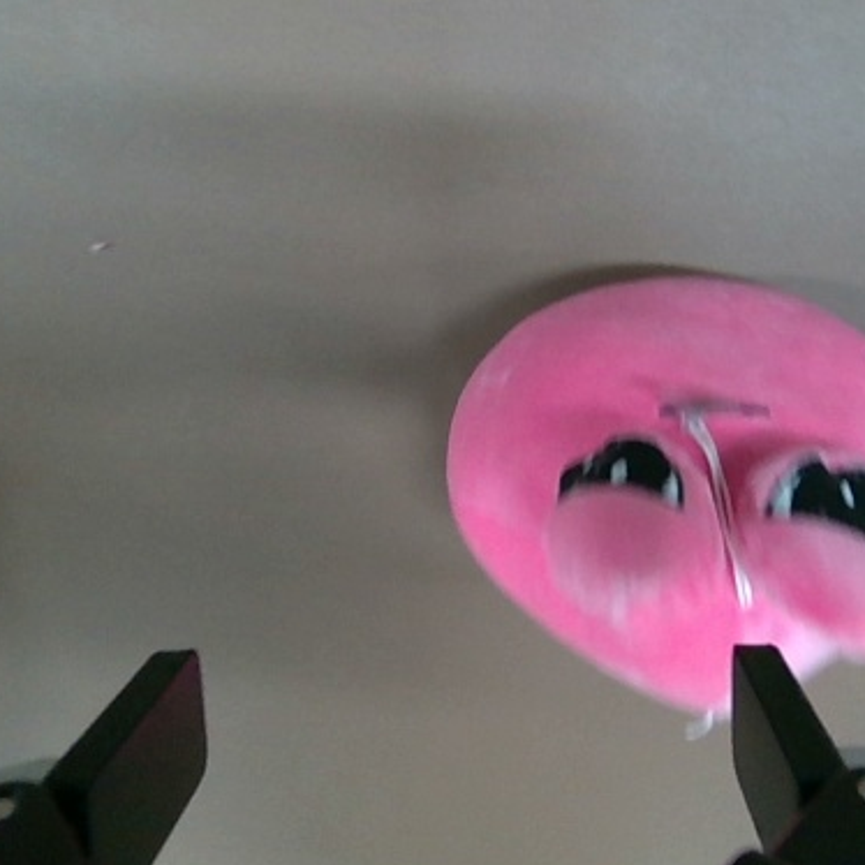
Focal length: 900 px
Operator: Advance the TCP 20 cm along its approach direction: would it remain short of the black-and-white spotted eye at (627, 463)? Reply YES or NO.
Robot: NO
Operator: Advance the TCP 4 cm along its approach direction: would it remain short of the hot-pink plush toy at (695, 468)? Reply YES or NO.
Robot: YES
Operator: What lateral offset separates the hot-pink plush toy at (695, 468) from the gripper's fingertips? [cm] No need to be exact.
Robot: right by 6 cm
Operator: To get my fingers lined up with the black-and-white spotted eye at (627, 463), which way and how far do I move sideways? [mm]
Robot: right by 39 mm
